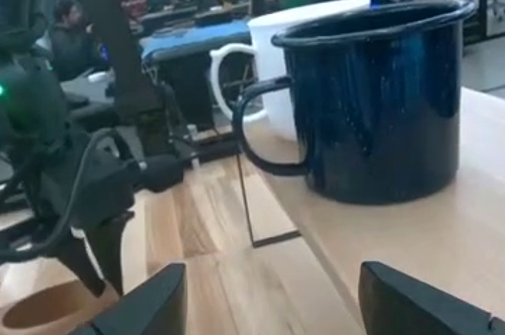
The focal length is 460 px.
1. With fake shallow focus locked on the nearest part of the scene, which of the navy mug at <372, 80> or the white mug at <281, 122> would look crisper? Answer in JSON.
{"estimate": "the navy mug"}
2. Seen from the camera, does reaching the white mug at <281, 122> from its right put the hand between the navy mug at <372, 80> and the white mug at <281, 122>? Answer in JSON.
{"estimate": "yes"}
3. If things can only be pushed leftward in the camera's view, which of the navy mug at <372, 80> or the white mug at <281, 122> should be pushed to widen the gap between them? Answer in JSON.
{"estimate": "the white mug"}
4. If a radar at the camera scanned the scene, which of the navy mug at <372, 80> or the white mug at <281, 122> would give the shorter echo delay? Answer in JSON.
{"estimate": "the navy mug"}
